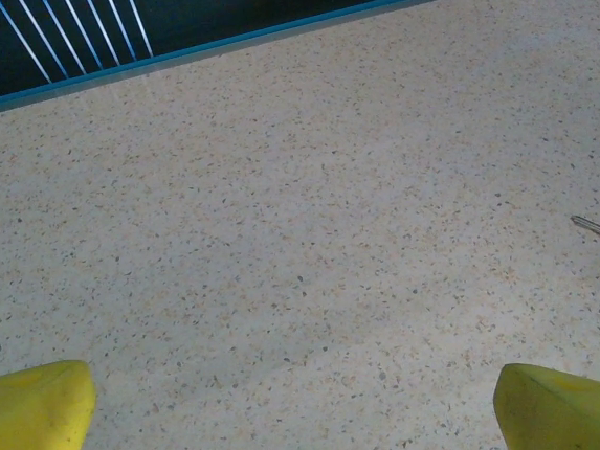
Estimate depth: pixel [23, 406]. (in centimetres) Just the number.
6.9
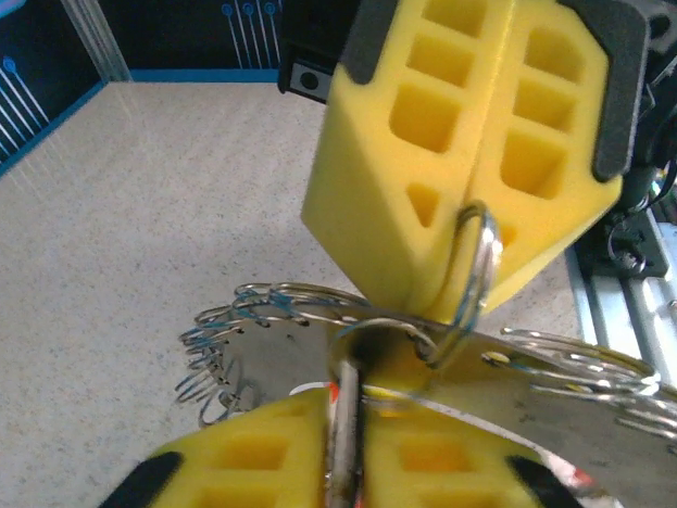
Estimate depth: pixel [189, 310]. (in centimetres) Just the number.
39.1
